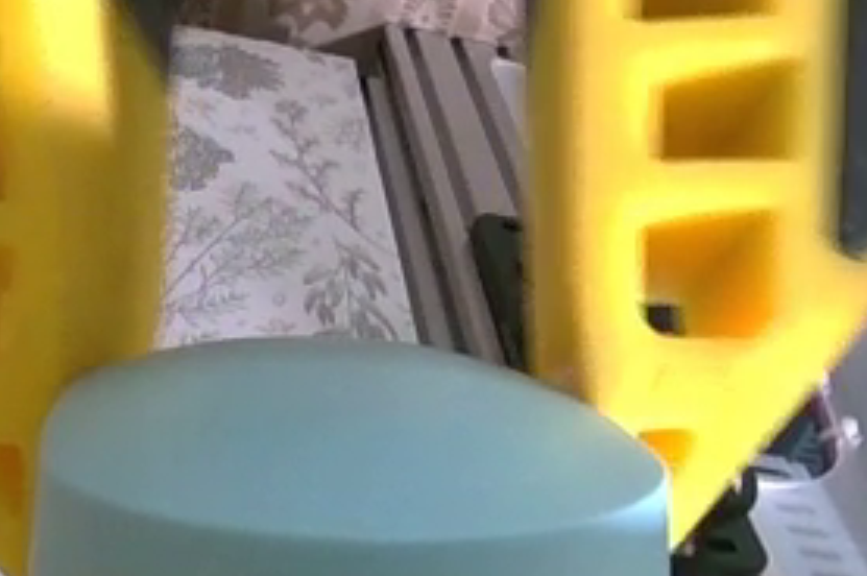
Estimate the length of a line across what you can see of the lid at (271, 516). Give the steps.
Real size ~ 3.6 cm
Edge pixels: (35, 516), (665, 516)
Size in pixels = 665 - 35 = 630 px
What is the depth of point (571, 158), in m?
0.090
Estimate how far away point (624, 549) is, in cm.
6.6
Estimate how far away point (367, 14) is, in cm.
72.6
